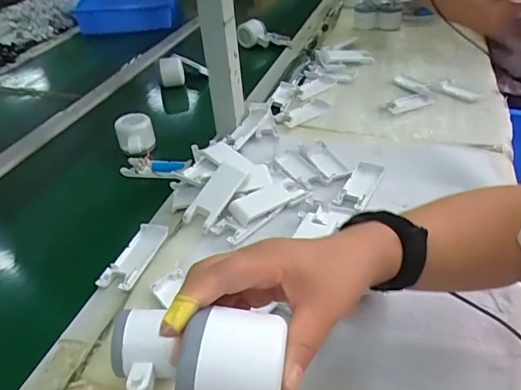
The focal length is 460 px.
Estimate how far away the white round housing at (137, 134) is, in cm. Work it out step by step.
Edge pixels: (135, 112), (135, 155)
Real span ≈ 6.9 cm
Span in the image = 155 - 112 = 43 px
Distance = focal length * real span / span in the image = 460 * 6.9 / 43 = 73.8 cm
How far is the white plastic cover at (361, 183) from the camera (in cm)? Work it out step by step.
Edge pixels: (378, 165), (354, 208)
Real span ≈ 6.9 cm
Span in the image = sqrt((378 - 354)^2 + (208 - 165)^2) = 49 px
Distance = focal length * real span / span in the image = 460 * 6.9 / 49 = 64.8 cm
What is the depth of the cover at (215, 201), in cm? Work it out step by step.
Edge pixels: (229, 164), (187, 223)
Real span ≈ 9.6 cm
Span in the image = sqrt((229 - 187)^2 + (223 - 164)^2) = 72 px
Distance = focal length * real span / span in the image = 460 * 9.6 / 72 = 61.3 cm
